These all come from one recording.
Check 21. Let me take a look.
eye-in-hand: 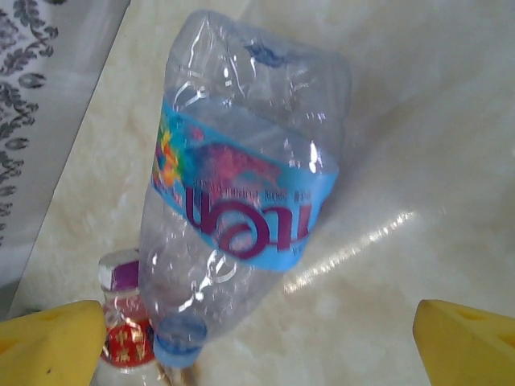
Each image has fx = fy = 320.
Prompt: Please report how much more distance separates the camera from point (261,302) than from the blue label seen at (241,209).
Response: 3.0 inches

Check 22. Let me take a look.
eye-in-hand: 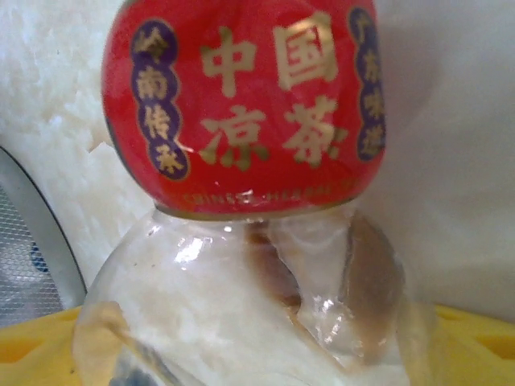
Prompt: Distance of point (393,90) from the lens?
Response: 3.0 inches

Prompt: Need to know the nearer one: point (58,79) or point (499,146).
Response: point (499,146)

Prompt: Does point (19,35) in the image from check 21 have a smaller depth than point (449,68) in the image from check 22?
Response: no

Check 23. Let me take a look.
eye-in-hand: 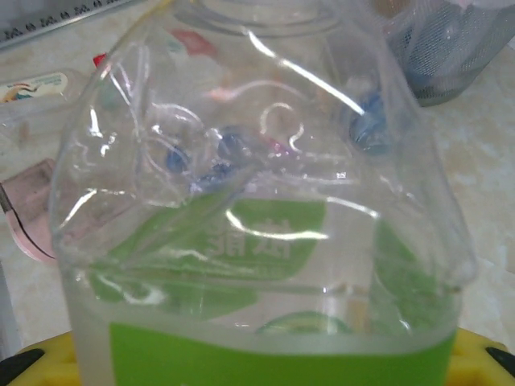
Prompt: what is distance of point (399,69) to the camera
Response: 14.4 inches

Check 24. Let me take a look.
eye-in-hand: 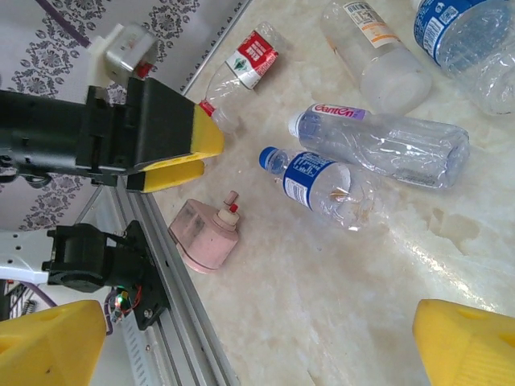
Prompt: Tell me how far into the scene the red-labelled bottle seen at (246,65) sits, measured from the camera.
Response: 18.2 inches

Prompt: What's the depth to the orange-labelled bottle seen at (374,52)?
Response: 12.0 inches

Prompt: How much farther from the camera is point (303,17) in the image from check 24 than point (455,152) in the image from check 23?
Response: 3.8 inches

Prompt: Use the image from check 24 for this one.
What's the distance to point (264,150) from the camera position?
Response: 15.4 inches

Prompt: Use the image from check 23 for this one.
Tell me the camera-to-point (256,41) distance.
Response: 13.0 inches

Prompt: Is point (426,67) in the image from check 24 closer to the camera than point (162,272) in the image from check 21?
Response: no

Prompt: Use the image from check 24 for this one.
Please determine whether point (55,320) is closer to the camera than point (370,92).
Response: yes

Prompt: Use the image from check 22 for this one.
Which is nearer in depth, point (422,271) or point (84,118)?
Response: point (422,271)

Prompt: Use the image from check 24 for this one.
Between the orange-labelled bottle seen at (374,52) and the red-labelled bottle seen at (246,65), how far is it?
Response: 8.3 inches

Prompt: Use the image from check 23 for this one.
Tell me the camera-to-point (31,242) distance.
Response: 11.1 inches

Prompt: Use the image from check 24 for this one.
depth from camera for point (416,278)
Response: 10.9 inches

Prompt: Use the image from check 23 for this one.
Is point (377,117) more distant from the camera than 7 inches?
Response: yes

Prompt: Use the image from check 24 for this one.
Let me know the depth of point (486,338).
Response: 2.6 inches

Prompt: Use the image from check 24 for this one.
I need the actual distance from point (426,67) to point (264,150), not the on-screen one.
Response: 7.7 inches

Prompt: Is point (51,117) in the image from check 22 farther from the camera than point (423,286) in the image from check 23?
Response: no

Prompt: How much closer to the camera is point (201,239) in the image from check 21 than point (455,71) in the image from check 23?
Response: 8.4 inches

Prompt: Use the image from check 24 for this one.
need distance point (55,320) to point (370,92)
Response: 12.3 inches

